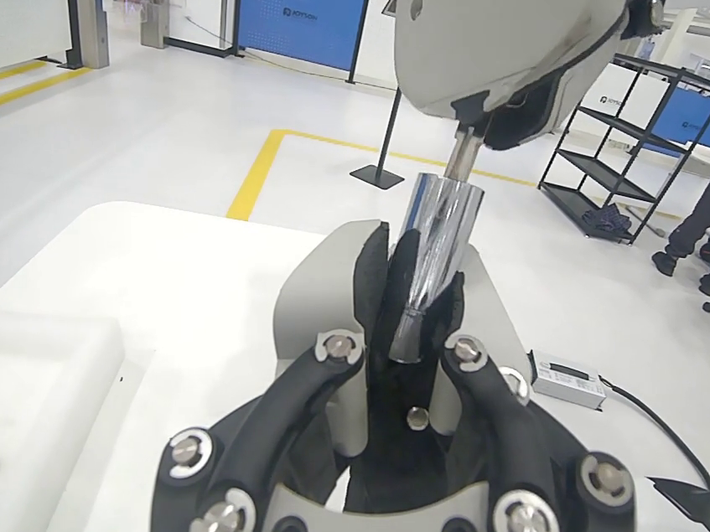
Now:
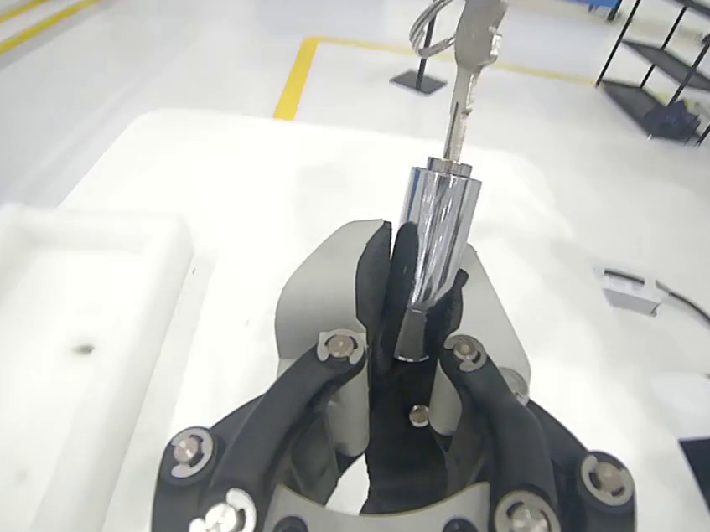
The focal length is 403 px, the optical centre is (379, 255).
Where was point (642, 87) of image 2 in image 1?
[579, 190]
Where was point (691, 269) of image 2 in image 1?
[631, 363]
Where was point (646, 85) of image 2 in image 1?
[582, 189]
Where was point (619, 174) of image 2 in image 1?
[561, 270]
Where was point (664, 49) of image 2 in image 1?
[596, 158]
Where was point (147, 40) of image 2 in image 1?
[115, 119]
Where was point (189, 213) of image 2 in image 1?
[126, 313]
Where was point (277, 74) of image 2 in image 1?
[242, 161]
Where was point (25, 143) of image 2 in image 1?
out of view
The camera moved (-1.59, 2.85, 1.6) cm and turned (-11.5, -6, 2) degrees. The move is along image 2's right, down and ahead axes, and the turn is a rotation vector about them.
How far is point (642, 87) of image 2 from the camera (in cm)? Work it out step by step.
In image 1: (579, 190)
Lens distortion: too large to triangulate
Depth by eye: about 294.5 cm
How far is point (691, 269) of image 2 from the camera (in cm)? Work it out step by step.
In image 1: (631, 363)
Lens distortion: too large to triangulate
Depth by eye: about 156.9 cm
